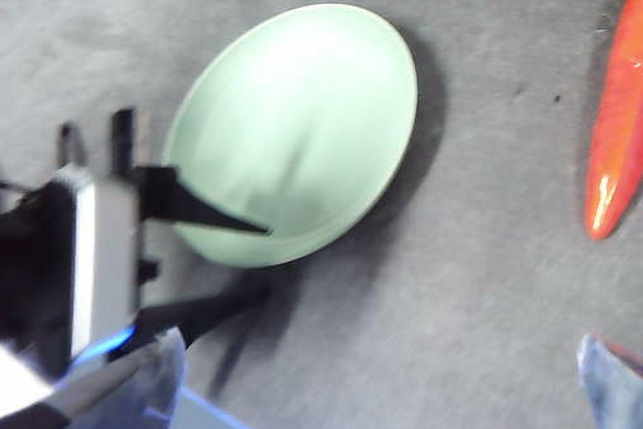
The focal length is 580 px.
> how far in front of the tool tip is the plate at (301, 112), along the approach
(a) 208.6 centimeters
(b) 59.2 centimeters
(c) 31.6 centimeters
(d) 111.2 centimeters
(c) 31.6 centimeters
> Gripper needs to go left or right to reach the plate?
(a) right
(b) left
(b) left
